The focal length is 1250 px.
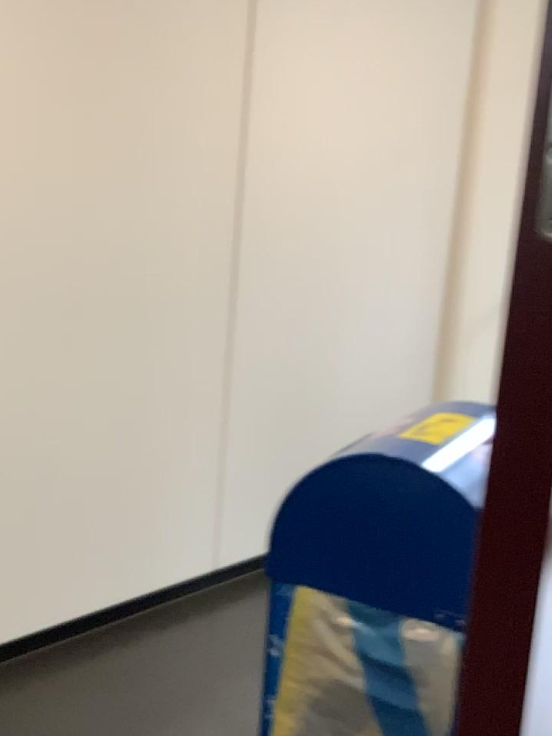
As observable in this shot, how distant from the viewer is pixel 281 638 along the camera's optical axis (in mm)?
1894

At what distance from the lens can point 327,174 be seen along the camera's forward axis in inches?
152

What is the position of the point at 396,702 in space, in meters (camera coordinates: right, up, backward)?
(0.17, -0.47, -1.79)

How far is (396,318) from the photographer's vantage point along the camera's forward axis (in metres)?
4.26

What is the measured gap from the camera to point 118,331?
3.39 meters

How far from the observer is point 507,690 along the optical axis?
913 millimetres

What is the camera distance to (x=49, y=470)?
327cm

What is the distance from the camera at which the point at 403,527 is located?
70.2 inches

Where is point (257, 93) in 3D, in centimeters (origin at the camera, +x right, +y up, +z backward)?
(-5, 79, -359)

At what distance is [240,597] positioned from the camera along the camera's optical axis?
12.7ft

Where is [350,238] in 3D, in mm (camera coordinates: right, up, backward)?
(237, 415, -4021)

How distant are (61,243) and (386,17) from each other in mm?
1400

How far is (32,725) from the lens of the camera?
2.99 metres

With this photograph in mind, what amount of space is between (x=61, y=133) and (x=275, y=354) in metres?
1.12
